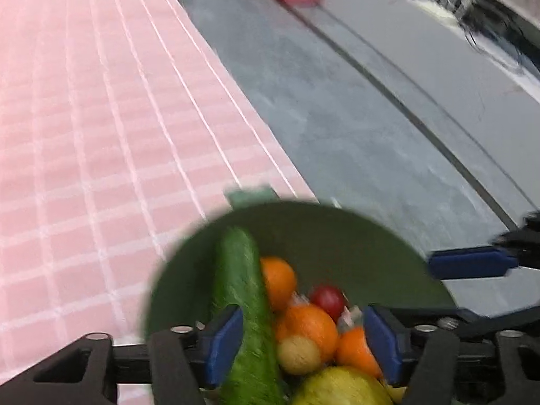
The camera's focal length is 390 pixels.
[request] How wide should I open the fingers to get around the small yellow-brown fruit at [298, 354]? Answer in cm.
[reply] 2.5 centimeters.
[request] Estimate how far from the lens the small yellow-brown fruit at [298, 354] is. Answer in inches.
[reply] 8.7 inches.
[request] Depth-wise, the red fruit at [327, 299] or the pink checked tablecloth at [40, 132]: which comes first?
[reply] The red fruit.
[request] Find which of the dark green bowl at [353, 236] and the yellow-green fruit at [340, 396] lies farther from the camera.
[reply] The dark green bowl.
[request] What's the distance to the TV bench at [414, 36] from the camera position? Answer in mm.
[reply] 1479 millimeters.
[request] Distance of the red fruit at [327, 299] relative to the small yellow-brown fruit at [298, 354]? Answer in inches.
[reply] 2.8 inches.
